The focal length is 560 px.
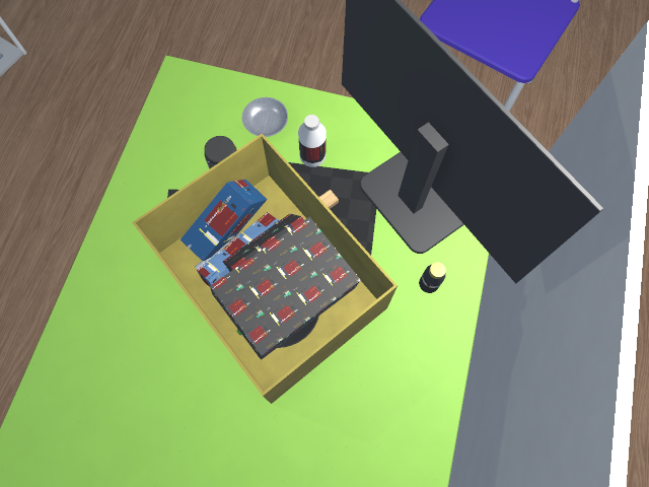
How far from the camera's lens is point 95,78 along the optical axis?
2.388m

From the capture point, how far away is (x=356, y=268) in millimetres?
1137

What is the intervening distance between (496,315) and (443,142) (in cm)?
64.1

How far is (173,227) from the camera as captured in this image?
3.768 ft

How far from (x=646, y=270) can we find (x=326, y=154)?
149.0 cm

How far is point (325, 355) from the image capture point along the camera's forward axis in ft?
3.503

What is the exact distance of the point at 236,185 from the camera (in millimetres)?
1083

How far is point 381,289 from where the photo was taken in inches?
42.56

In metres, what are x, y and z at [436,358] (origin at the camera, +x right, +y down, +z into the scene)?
(0.224, 0.230, 1.122)

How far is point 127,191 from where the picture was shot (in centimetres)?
124.5

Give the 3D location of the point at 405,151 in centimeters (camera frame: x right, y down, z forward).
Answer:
(16.3, -18.6, 113.8)

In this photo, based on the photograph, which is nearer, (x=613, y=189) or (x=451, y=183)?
(x=613, y=189)

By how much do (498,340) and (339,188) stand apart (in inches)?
21.36

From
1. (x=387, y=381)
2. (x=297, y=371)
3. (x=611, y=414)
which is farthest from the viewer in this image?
(x=387, y=381)

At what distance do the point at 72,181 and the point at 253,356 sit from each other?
4.832 feet

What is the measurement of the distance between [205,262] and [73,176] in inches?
53.75

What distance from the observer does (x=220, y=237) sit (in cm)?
108.1

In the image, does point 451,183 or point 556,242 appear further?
point 451,183

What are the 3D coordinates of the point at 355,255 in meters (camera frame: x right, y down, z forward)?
(0.060, 0.022, 1.081)

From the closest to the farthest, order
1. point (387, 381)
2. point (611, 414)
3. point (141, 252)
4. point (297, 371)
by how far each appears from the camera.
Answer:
1. point (611, 414)
2. point (297, 371)
3. point (387, 381)
4. point (141, 252)

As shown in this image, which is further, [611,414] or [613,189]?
[613,189]

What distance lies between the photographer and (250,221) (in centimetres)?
121.8

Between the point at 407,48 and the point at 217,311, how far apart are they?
0.624 m
